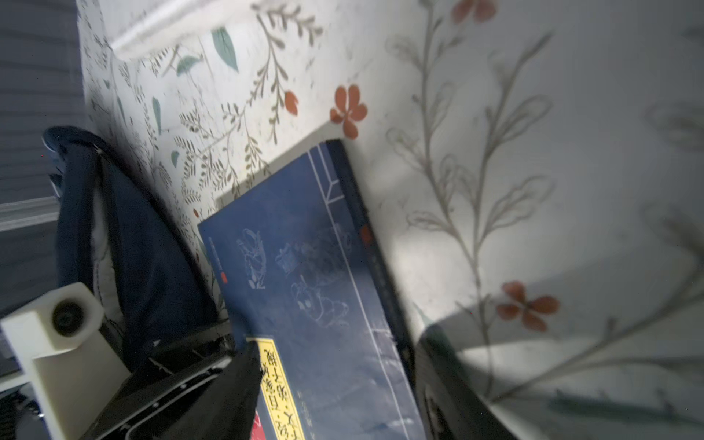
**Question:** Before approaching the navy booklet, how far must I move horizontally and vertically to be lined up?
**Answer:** Left by 0.8 in and up by 0.8 in.

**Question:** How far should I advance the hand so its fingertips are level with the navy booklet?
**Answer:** About 1.3 in.

